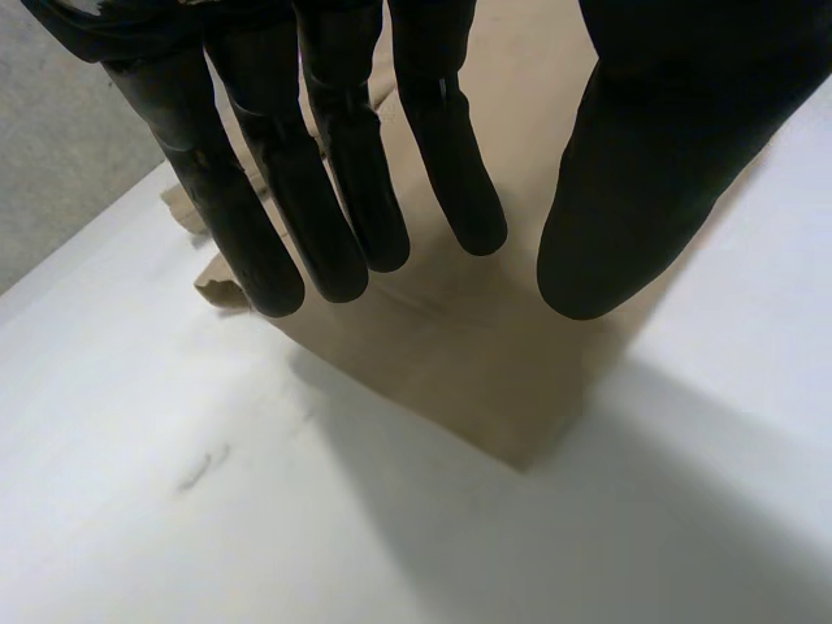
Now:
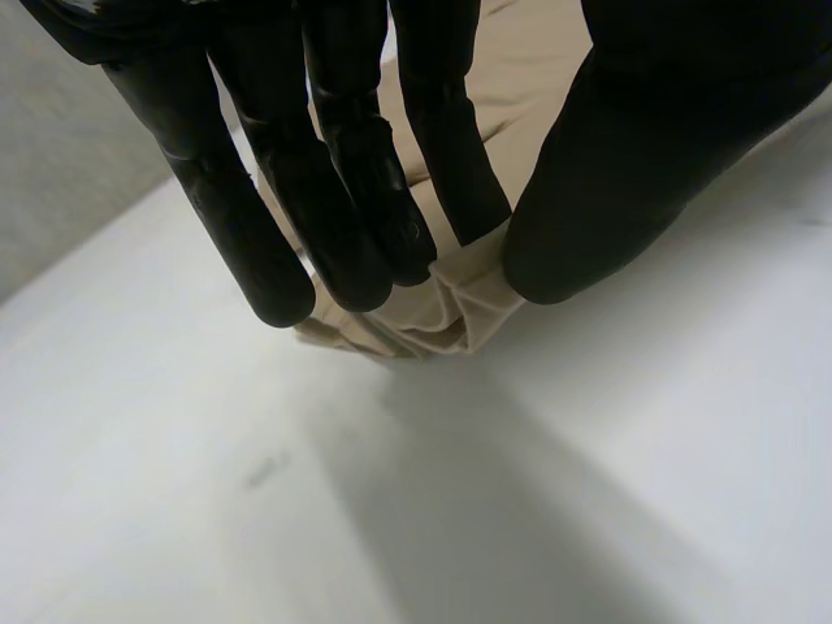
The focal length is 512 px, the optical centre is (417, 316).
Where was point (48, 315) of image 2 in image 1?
[10, 325]
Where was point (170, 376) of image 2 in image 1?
[114, 371]
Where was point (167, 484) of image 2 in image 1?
[90, 495]
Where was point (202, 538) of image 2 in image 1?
[119, 560]
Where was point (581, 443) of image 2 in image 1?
[602, 400]
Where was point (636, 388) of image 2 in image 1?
[672, 321]
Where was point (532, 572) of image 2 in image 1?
[540, 586]
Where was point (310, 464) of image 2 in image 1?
[252, 457]
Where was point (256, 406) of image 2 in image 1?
[199, 394]
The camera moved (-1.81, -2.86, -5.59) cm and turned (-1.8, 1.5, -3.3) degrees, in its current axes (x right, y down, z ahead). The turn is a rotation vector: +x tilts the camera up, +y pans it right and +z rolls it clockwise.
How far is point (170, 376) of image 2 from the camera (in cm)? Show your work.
Same point in image 1: (114, 371)
Lens distortion: small
Without the rotation = (114, 371) rotated by (1.8, -1.5, 3.3) degrees = (94, 337)
Disparity in x = 94 − 170 = -76 px
Pixels from centre = 94 − 417 = -323 px
Depth = (focal length × move right − pixels from centre × move ahead) ÷ disparity = (512 × (-1.81) − (-323) × (-5.59)) ÷ (-76) = (-926.72 − 1805.57) ÷ (-76) = -2732.29 ÷ (-76) = 36.0 cm
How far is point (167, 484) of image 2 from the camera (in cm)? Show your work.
Same point in image 1: (90, 495)
Lens distortion: small
Without the rotation = (90, 495) rotated by (1.8, -1.5, 3.3) degrees = (65, 461)
Disparity in x = 65 − 167 = -102 px
Pixels from centre = 65 − 417 = -352 px
Depth = (focal length × move right − pixels from centre × move ahead) ÷ disparity = (512 × (-1.81) − (-352) × (-5.59)) ÷ (-102) = (-926.72 − 1967.68) ÷ (-102) = -2894.4 ÷ (-102) = 28.4 cm
